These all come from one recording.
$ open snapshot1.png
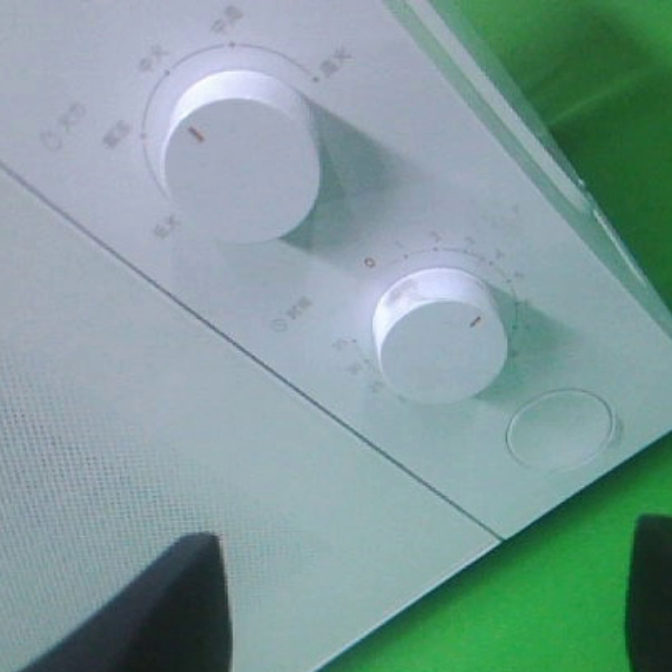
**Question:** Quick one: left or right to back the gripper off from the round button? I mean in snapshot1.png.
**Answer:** Left

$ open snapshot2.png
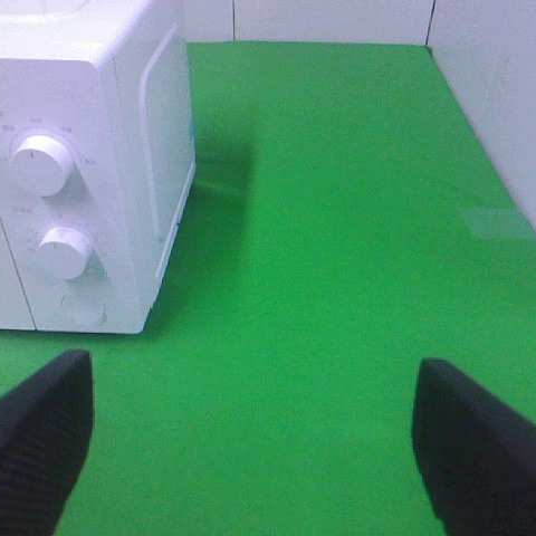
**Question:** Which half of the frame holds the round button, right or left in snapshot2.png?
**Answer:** Left

